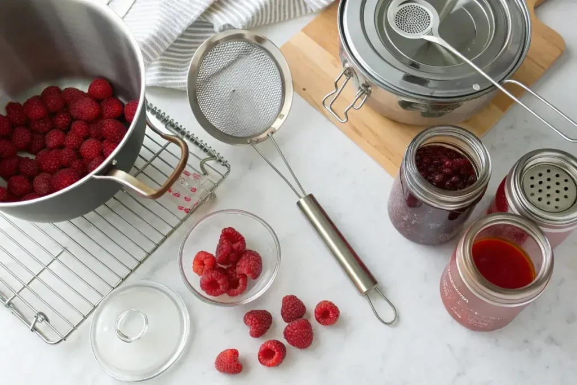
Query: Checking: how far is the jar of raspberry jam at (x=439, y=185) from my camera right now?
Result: Approx. 51.9 centimeters
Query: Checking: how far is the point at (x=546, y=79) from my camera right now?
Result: Approx. 63.1 centimeters
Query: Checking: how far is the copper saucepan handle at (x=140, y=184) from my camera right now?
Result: Approx. 49.9 centimeters
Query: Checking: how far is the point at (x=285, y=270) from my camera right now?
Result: Approx. 58.2 centimeters
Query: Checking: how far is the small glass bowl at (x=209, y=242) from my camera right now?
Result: Approx. 58.9 centimeters
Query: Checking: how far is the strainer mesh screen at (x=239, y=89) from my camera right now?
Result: Approx. 62.4 centimeters
